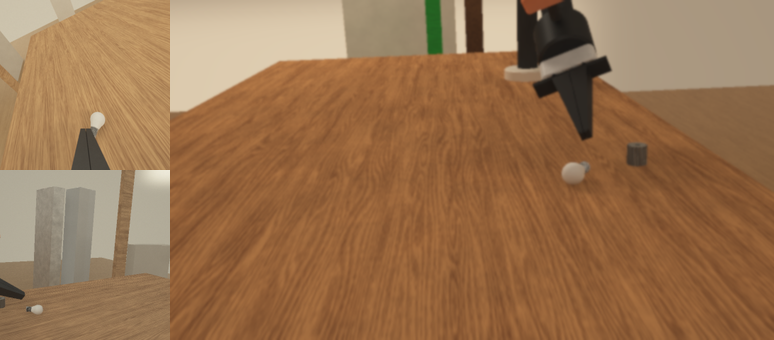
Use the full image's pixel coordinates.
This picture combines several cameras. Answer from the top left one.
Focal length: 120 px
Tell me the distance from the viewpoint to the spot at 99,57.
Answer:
About 30 centimetres.
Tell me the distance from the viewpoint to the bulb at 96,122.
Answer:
About 17 centimetres.
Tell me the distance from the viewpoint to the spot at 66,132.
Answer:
About 19 centimetres.
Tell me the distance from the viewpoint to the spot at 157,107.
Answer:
About 17 centimetres.
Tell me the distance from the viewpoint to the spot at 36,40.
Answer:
About 57 centimetres.
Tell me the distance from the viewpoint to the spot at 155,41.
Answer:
About 27 centimetres.
